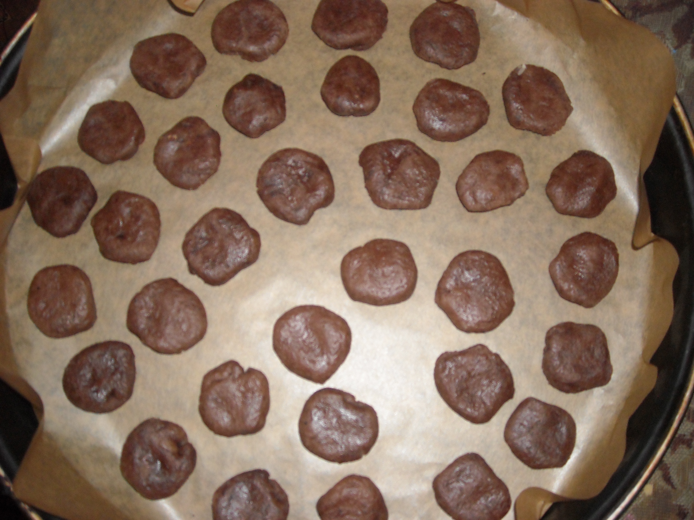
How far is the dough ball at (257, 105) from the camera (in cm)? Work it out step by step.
Endpoints: (254, 73), (254, 138)
Real size ≈ 3.5 cm
Apparent size = 138 − 73 = 65 px
Focal length ≈ 700 px
Depth = focal length × real size ÷ apparent size = 700 × 3.5 ÷ 65 = 37.7 cm
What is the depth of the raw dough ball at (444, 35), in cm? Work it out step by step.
Endpoints: (409, 35), (479, 35)
Real size ≈ 3.8 cm
Apparent size = 479 − 409 = 70 px
Depth = focal length × real size ÷ apparent size = 700 × 3.8 ÷ 70 = 38.0 cm
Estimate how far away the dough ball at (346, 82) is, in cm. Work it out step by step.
Endpoints: (348, 55), (348, 116)
Real size ≈ 3.3 cm
Apparent size = 116 − 55 = 61 px
Depth = focal length × real size ÷ apparent size = 700 × 3.3 ÷ 61 = 37.9 cm
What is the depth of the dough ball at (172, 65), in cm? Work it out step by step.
Endpoints: (129, 64), (206, 64)
Real size ≈ 4.2 cm
Apparent size = 206 − 129 = 77 px
Depth = focal length × real size ÷ apparent size = 700 × 4.2 ÷ 77 = 38.2 cm
